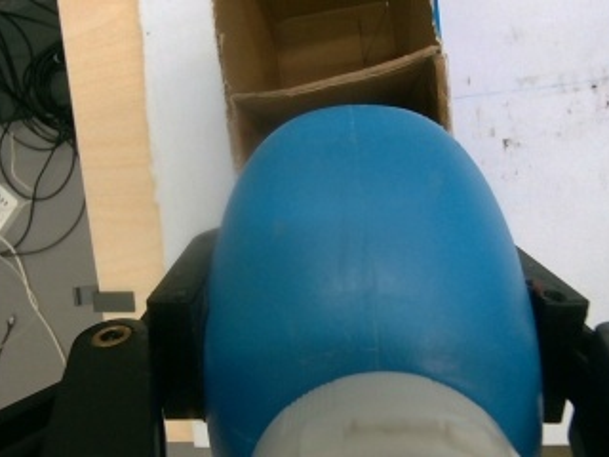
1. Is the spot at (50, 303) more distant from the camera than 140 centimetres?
nope
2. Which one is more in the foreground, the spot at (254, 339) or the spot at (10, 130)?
the spot at (254, 339)
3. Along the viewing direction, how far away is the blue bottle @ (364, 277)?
6.9 centimetres
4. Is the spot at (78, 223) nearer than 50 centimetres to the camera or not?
nope
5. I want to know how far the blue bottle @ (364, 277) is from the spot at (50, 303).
126.4 centimetres
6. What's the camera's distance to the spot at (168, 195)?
37.5 centimetres
